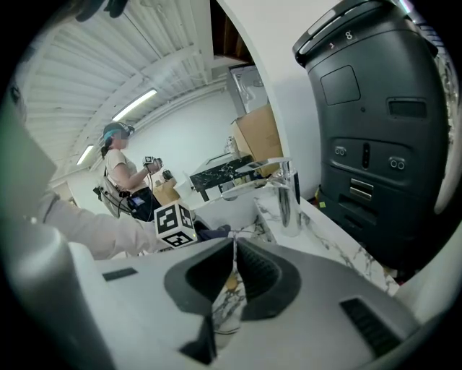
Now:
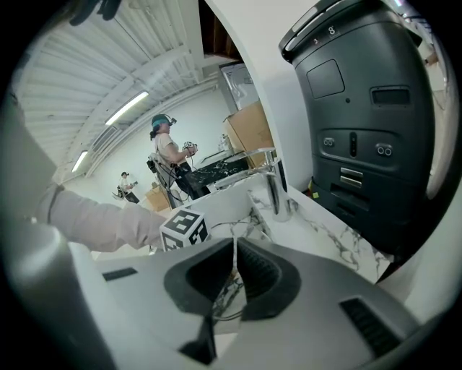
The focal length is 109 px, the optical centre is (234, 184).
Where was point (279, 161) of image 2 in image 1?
[295, 174]
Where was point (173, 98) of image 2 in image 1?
[181, 98]
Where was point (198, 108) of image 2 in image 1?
[205, 109]
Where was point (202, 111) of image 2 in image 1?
[209, 112]
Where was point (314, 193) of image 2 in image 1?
[321, 202]
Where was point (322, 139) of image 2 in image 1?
[333, 147]
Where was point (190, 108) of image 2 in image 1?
[198, 109]
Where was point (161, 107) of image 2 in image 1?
[169, 106]
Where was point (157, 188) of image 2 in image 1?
[161, 186]
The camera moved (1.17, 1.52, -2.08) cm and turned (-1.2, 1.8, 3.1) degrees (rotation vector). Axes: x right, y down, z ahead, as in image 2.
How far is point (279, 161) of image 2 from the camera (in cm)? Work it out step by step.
Match in image 1: (295, 174)
Lens distortion: too large to triangulate
Depth: about 19.0 cm
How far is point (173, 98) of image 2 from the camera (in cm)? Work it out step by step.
Match in image 1: (181, 98)
Lens distortion: too large to triangulate
Depth: about 225.7 cm
